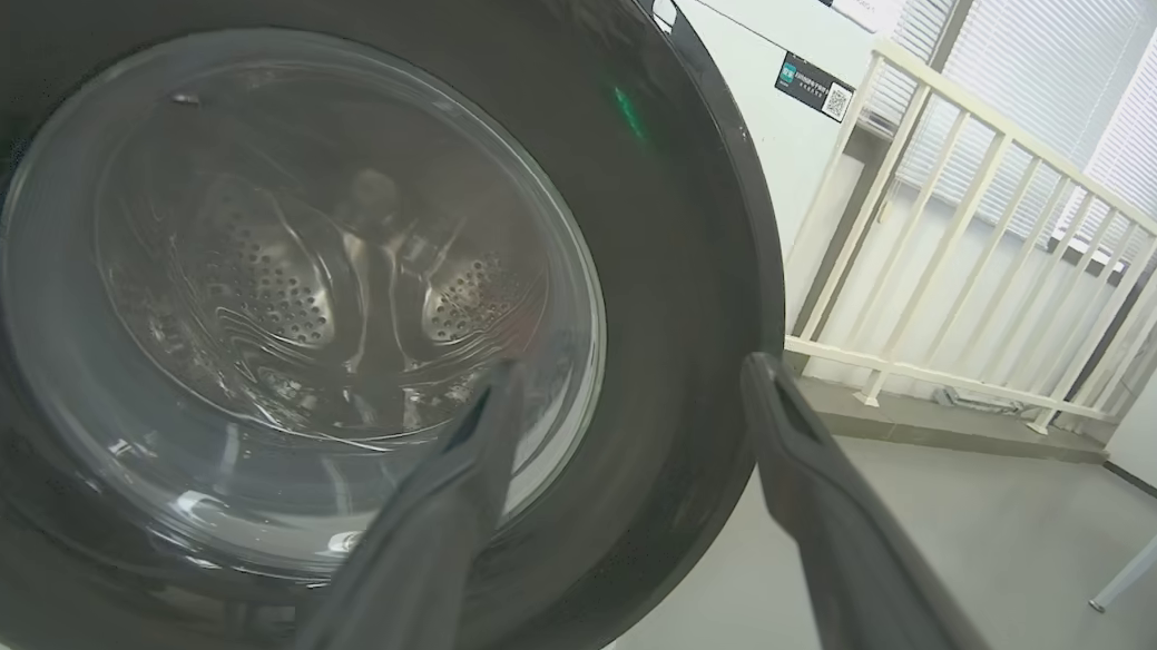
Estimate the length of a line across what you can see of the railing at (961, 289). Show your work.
Actual span ≈ 91.3 cm
Edge pixels: (911, 379), (1044, 145)
Span in pixels = √((1044 − 911)² + (379 − 145)²) = 269 px
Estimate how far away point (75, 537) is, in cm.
28.9
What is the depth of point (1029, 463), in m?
2.25
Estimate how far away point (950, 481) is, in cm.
176.2
